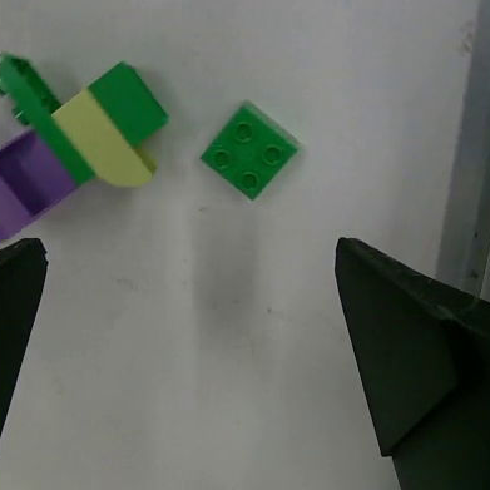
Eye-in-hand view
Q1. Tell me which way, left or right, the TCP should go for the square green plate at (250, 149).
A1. Right, I think.

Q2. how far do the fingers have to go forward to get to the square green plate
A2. Estimated 71 mm.

